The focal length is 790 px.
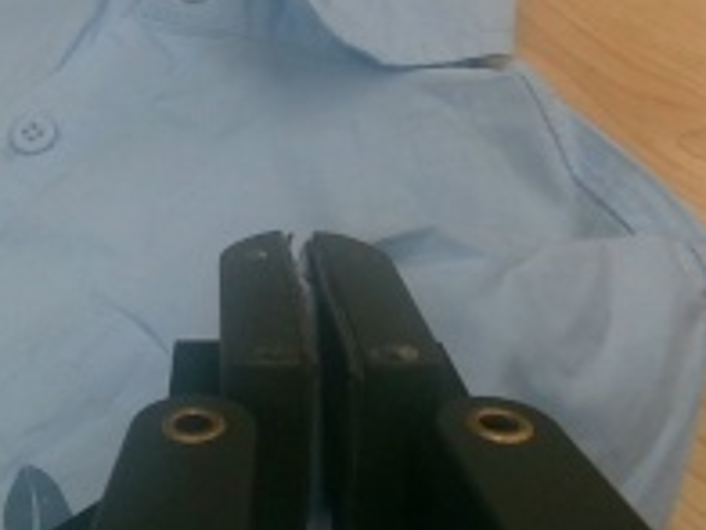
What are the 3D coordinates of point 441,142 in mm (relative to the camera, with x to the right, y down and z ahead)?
(22, -31, 205)

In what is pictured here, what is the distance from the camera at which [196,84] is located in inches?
8.16

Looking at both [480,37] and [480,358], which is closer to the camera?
[480,358]

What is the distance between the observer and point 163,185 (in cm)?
19.3

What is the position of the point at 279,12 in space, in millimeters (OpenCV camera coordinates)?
(-21, -69, 213)

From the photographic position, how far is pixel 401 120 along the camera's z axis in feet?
0.674

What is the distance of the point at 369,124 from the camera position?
0.672 feet

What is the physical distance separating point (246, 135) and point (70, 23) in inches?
2.57

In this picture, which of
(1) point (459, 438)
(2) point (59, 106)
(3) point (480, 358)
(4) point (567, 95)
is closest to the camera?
(1) point (459, 438)

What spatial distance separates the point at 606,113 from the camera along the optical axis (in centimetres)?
22.4

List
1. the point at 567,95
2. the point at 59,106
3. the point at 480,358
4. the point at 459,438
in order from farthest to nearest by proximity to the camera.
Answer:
1. the point at 567,95
2. the point at 59,106
3. the point at 480,358
4. the point at 459,438

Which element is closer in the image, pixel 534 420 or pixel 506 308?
pixel 534 420

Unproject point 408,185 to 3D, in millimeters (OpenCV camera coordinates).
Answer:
(13, -20, 199)

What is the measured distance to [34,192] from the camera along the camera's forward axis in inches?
7.41

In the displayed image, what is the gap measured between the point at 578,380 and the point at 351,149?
0.269ft

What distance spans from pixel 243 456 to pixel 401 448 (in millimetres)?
19

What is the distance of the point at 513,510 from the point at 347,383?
0.022 metres

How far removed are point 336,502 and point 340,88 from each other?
14.4 centimetres

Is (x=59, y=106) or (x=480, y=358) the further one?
(x=59, y=106)

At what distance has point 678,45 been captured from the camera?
23.8 centimetres

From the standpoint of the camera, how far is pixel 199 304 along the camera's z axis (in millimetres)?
179

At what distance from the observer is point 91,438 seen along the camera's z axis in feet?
0.531

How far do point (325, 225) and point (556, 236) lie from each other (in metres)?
0.055
